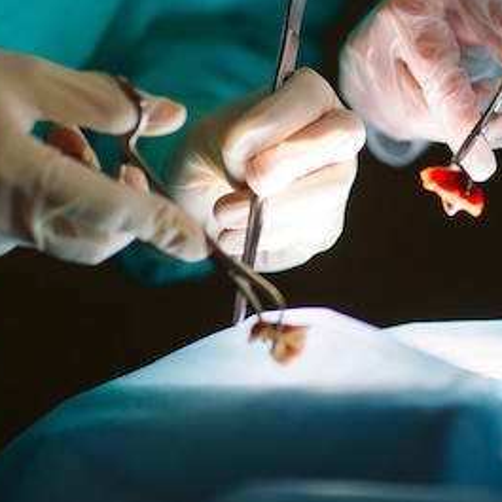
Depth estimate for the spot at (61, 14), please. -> about 100 centimetres
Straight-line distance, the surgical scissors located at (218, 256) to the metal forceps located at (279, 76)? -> about 15 centimetres
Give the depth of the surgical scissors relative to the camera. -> about 80 centimetres
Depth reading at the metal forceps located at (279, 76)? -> about 93 centimetres
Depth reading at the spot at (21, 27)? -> about 98 centimetres
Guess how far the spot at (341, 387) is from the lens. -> about 78 centimetres
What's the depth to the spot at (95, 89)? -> about 81 centimetres
